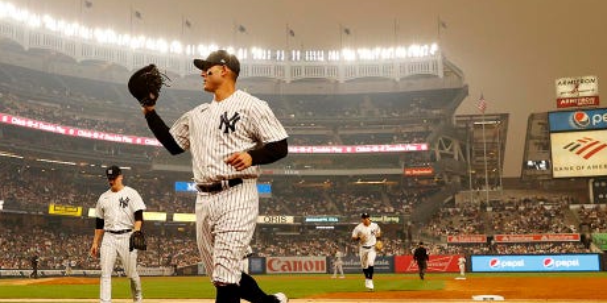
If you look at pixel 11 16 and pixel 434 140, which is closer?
pixel 11 16

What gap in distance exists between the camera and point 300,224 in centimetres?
5691

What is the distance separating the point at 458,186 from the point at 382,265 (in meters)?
28.3

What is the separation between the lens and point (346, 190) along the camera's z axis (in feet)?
211

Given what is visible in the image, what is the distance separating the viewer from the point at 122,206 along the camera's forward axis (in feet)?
32.1

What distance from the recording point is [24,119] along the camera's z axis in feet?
164

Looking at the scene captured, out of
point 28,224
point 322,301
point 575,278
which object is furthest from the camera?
point 28,224

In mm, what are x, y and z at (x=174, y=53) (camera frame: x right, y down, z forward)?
(-14583, -11148, 67307)

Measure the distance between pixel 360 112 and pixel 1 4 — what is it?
3927 centimetres

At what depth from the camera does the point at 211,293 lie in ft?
55.1

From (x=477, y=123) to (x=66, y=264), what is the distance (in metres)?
53.5

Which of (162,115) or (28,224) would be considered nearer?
(28,224)

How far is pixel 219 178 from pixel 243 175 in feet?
0.61

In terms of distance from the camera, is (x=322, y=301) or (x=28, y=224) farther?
(x=28, y=224)

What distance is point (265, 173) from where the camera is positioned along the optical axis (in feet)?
194

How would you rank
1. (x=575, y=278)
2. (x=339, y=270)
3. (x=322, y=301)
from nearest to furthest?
(x=322, y=301) < (x=575, y=278) < (x=339, y=270)

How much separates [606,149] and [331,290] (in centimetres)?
2688

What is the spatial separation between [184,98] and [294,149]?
15.1 meters

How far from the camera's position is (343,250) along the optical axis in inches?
2064

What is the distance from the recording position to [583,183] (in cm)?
6526

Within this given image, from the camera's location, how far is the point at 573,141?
37916mm

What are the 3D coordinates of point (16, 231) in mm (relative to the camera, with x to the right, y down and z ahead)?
(-23249, 6475, 48105)

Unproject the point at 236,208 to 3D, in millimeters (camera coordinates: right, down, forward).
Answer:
(-516, 446, 4575)
